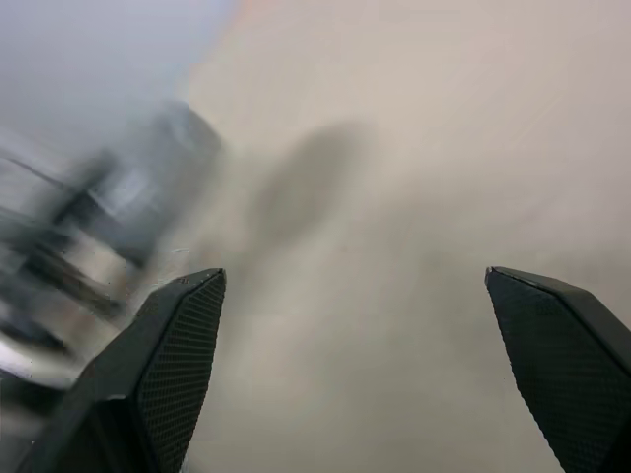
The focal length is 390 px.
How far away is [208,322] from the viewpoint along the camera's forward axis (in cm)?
8.8

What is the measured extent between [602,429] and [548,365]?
1.4 centimetres

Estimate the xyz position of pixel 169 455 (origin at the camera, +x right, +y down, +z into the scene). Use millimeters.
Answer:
(-24, 37, 65)

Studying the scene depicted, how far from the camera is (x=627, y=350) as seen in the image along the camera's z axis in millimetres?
62

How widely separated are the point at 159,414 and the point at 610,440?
0.239 ft

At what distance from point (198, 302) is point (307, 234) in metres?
0.176

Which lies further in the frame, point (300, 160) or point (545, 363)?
point (300, 160)

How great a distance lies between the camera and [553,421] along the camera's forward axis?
0.075 meters

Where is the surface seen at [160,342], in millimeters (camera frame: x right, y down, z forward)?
(-25, 18, 64)

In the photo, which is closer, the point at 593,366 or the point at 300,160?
the point at 593,366

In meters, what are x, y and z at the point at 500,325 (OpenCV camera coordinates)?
(0.047, 0.022, 0.096)

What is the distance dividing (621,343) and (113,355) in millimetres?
83

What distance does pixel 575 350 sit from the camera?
0.226 ft

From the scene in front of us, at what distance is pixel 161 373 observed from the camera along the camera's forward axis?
6.3 cm

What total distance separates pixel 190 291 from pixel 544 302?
0.071 meters

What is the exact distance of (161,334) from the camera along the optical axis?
0.215ft

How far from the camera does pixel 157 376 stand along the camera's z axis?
0.062 metres

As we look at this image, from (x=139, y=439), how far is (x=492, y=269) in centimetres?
8.8

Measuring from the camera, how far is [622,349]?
0.062m

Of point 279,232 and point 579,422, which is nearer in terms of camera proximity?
point 579,422

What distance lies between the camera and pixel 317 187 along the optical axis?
27.1 cm
